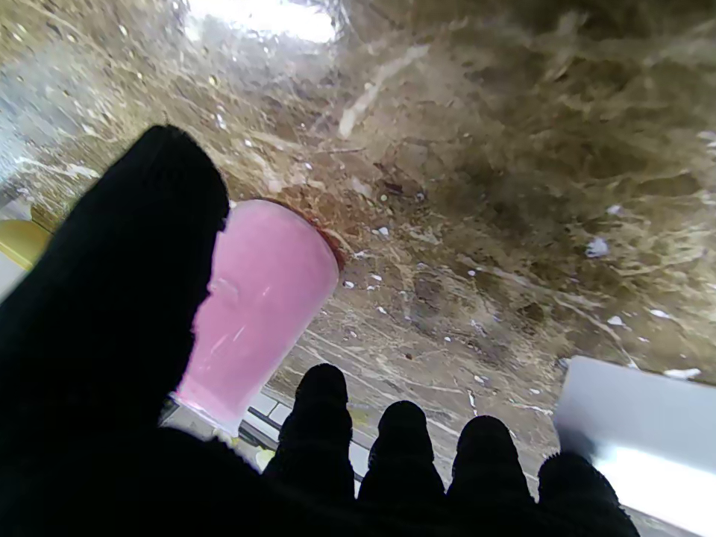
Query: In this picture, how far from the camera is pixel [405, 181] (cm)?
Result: 12.7 cm
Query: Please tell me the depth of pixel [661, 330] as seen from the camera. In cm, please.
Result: 11.8 cm
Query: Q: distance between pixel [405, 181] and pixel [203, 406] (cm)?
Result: 10.6 cm
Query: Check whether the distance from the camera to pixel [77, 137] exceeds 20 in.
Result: nope
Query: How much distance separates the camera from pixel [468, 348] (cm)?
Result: 18.7 cm
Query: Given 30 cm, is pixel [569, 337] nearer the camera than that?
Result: yep
